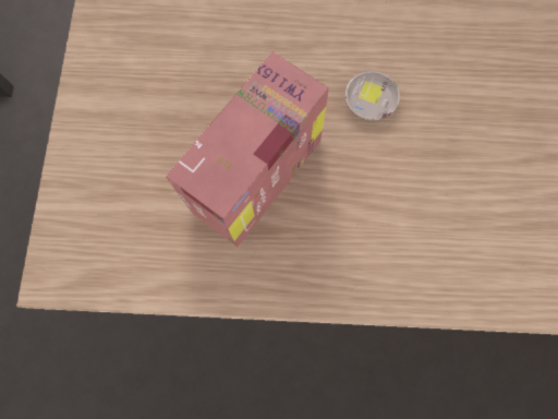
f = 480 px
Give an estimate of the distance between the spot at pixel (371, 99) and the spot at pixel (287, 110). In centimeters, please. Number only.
20.4
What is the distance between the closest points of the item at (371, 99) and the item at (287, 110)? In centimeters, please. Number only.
5.9
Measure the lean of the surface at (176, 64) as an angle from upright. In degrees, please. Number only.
90
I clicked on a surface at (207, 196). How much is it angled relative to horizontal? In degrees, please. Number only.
1
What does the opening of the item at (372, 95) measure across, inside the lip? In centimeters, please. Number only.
7.0
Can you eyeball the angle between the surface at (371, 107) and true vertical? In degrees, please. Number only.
90
